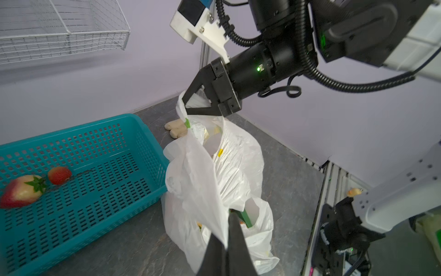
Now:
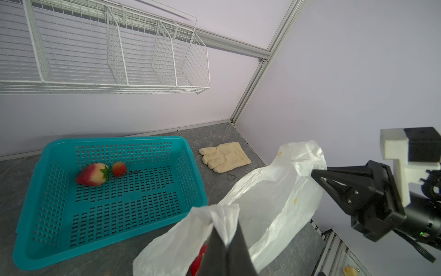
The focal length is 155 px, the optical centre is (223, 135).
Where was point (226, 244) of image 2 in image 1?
on the gripper
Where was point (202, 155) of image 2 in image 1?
[170, 130]
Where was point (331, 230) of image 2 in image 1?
[328, 161]
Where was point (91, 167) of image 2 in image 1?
[11, 184]
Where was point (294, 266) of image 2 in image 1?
[296, 208]
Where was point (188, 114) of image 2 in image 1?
[140, 90]
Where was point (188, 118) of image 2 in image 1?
[143, 95]
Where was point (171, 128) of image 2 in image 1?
[125, 113]
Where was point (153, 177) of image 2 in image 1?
[111, 171]
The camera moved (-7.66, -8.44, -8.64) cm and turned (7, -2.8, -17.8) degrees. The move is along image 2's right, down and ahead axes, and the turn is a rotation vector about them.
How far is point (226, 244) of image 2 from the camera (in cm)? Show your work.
In image 1: it moves with the camera, so can't triangulate
Estimated depth ≈ 7.0 cm
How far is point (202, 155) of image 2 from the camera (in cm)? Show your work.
In image 1: (170, 130)
Lens distortion: small
Without the rotation = (170, 130) rotated by (-7, 2.8, 17.8) degrees = (179, 134)
Disparity in x = 179 - 202 = -23 px
Pixels from centre = 179 - 223 = -44 px
Depth = (focal length × move right - pixels from centre × move ahead) / disparity = (155 × (-7.66) - (-44) × (-8.64)) / (-23) = (-1187.3 - 380.16) / (-23) = -1567.46 / (-23) = 68.2 cm
